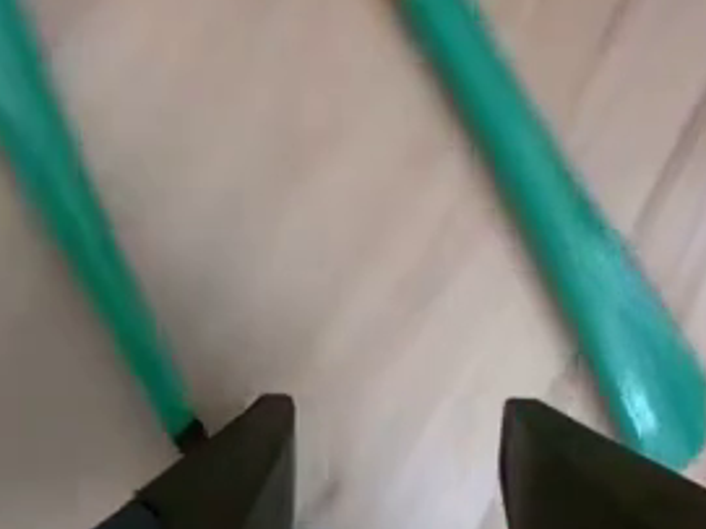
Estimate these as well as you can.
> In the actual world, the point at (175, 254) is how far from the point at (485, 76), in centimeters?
5.3 centimeters
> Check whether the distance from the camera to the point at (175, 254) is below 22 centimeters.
yep
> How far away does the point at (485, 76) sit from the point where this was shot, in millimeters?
123 millimeters
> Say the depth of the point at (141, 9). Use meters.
0.097 meters
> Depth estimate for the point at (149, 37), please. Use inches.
3.8 inches
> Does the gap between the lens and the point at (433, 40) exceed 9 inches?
nope
